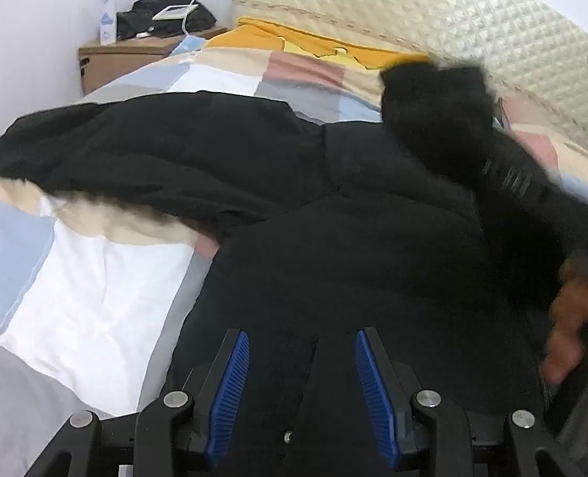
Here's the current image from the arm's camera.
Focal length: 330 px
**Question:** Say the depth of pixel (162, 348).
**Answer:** The estimated depth of pixel (162, 348) from the camera is 0.228 m.

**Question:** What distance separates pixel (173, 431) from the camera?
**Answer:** Pixel (173, 431) is at a depth of 0.065 m.

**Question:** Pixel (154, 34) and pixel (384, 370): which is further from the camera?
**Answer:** Measured from the camera, the farther of pixel (154, 34) and pixel (384, 370) is pixel (154, 34).

